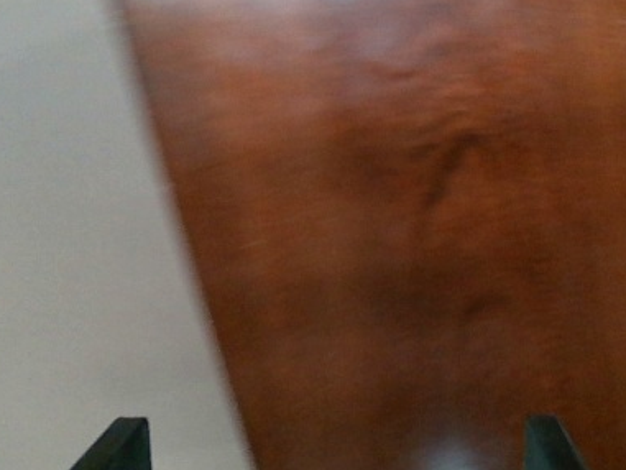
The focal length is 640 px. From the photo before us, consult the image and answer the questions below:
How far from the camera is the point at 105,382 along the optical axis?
2.079ft

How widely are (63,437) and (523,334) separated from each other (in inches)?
19.76

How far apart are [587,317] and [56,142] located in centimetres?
44.3

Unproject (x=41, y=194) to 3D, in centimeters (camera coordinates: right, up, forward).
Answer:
(-23.3, 3.6, 57.4)

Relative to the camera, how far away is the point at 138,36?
0.309 m

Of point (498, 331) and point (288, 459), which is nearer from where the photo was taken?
point (498, 331)

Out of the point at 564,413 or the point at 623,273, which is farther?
the point at 564,413

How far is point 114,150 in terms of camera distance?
553mm

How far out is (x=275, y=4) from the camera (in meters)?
0.296

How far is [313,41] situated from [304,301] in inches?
5.36

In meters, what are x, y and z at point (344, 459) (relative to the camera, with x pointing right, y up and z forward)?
(0.019, -0.132, 0.382)

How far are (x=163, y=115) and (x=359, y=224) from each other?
11.1cm

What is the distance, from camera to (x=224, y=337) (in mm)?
361

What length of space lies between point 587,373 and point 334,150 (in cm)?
18.7

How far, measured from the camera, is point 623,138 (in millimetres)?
297

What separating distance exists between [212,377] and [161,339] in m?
0.059

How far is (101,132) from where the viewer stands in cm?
54.8

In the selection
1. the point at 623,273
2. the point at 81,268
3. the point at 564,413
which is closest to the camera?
the point at 623,273

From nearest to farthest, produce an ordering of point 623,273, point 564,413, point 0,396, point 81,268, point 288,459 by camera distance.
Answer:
1. point 623,273
2. point 564,413
3. point 288,459
4. point 81,268
5. point 0,396

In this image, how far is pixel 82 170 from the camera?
56.2 cm

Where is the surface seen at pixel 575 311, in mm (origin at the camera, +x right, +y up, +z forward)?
(141, -41, 331)

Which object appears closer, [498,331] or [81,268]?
[498,331]

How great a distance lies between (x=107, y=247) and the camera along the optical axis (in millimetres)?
584
